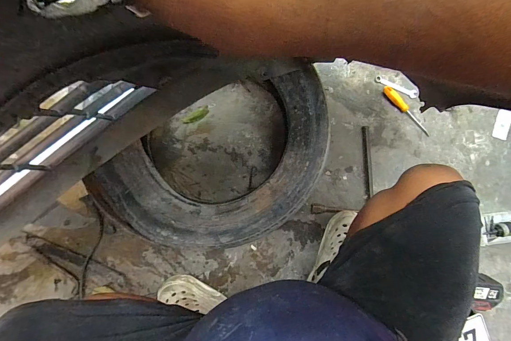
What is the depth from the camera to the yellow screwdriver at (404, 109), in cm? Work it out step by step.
Edges: (383, 88), (429, 134)
True size across the view ≈ 18.2 cm
Size in the image = sqrt((429 - 383)^2 + (134 - 88)^2) = 65 px
Focal length ≈ 270 px
Depth = focal length * true size / size in the image = 270 * 18.2 / 65 = 75.6 cm
